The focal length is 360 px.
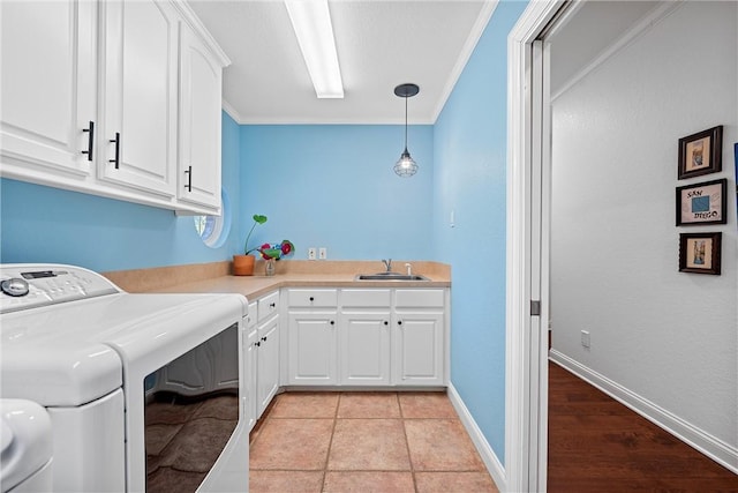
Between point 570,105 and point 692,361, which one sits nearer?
point 692,361

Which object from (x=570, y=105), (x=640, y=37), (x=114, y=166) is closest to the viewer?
(x=114, y=166)

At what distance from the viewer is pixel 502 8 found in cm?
168

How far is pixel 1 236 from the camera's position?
1.21 m

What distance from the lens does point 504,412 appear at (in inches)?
64.0

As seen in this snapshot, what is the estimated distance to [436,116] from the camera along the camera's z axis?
3.25 m

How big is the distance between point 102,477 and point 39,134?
950 mm

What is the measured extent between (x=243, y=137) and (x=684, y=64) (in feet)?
10.8

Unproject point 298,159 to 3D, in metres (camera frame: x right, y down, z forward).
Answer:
(-0.67, -0.82, 3.43)

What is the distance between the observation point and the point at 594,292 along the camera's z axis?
9.27ft

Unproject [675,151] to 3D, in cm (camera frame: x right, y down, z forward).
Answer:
(183, -57, 217)

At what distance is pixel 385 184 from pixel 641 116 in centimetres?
197

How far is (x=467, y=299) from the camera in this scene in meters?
2.27

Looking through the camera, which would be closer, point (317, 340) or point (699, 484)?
point (699, 484)

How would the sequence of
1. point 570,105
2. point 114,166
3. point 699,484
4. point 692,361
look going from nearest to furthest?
point 114,166, point 699,484, point 692,361, point 570,105

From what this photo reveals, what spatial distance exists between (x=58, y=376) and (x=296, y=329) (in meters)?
2.29

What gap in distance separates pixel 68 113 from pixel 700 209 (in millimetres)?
2887

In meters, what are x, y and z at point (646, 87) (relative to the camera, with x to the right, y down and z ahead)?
(1.80, -1.04, 2.36)

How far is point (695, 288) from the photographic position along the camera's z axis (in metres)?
2.01

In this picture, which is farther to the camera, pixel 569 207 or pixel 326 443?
pixel 569 207

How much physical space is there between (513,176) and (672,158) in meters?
1.42

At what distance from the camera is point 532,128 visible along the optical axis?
4.78ft

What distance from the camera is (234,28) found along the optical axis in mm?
2014
